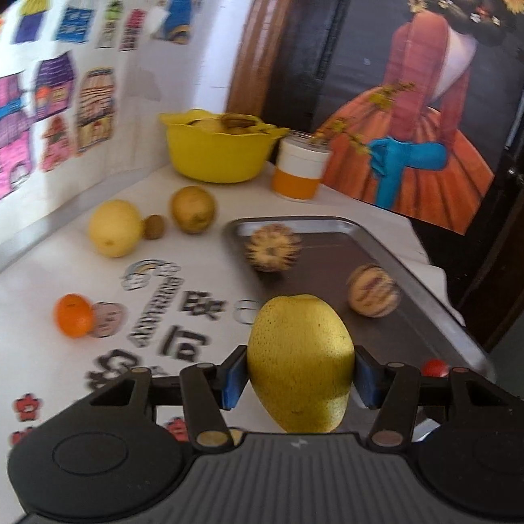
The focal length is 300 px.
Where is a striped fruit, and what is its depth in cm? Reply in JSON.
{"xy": [374, 295], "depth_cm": 25.7}
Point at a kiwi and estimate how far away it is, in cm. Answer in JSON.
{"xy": [152, 224], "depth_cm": 28.4}
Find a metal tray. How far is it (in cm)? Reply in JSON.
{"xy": [421, 330], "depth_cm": 28.4}
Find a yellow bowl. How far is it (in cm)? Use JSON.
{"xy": [202, 155], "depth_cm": 38.6}
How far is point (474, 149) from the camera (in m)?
0.715
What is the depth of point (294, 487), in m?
0.045
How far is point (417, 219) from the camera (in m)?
0.864
